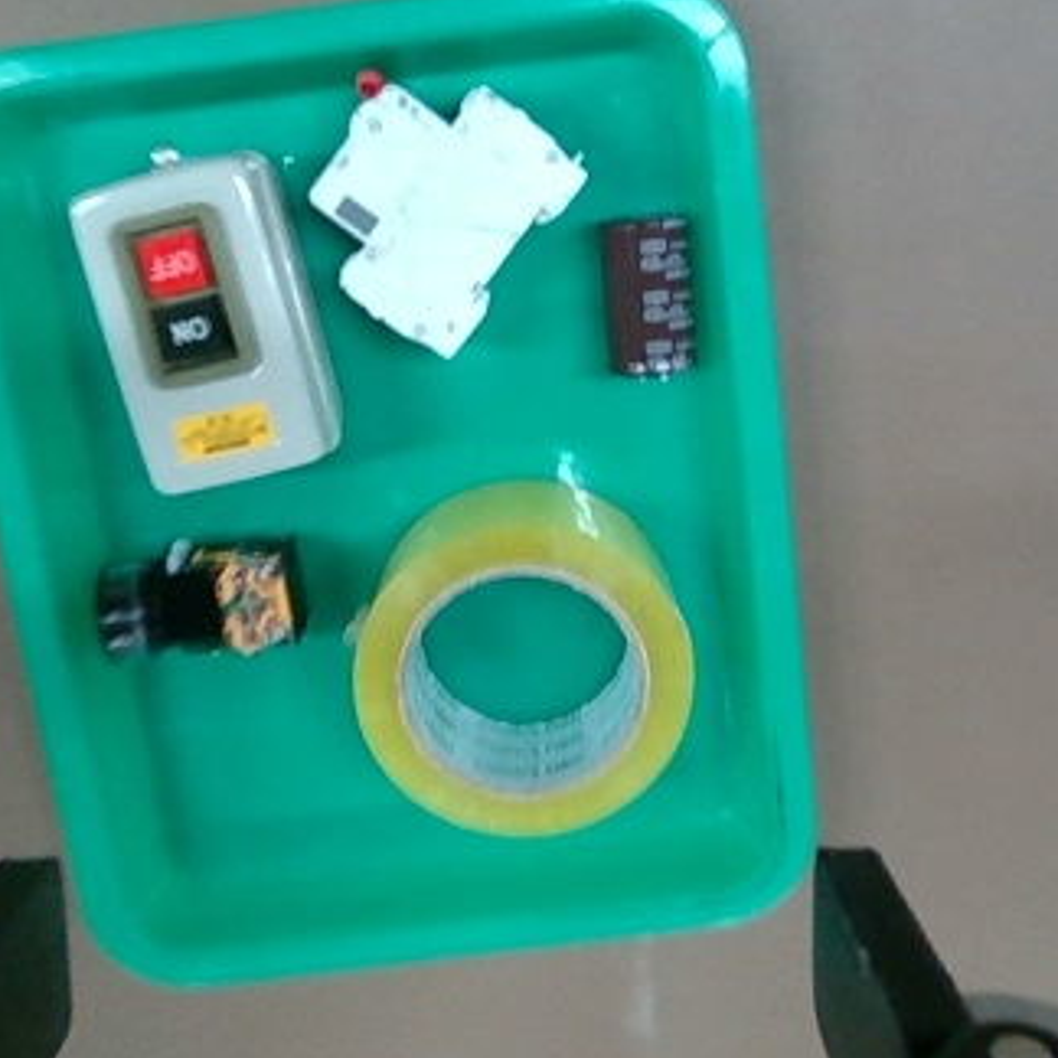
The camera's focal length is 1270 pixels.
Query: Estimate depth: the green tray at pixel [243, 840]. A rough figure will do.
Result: 48 centimetres
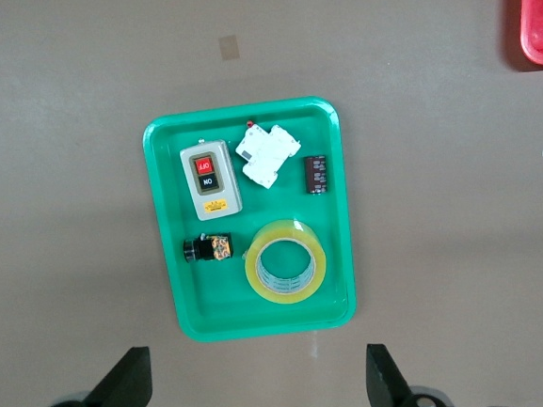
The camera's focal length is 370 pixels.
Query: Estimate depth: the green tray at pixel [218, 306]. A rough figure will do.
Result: 56 centimetres
